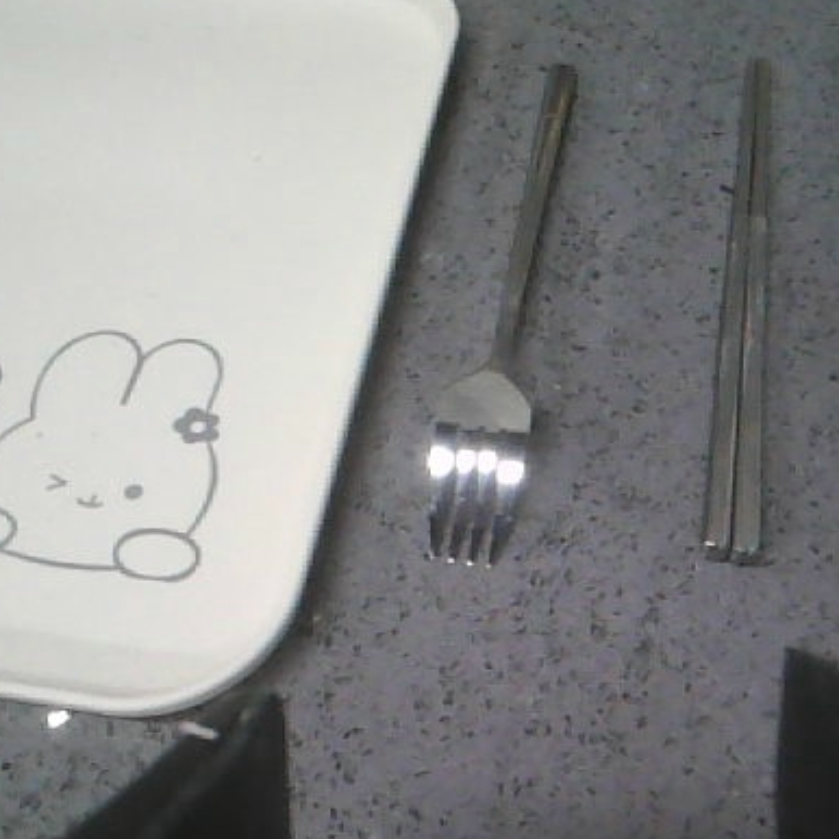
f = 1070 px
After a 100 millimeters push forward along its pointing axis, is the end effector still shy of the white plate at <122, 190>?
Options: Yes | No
Yes
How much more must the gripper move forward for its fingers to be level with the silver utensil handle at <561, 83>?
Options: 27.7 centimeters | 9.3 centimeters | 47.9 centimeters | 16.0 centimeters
27.7 centimeters
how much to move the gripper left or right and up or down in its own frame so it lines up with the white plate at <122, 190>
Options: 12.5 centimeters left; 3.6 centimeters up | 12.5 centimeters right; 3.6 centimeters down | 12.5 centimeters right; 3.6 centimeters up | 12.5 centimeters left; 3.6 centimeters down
12.5 centimeters left; 3.6 centimeters up
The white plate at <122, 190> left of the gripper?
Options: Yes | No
Yes
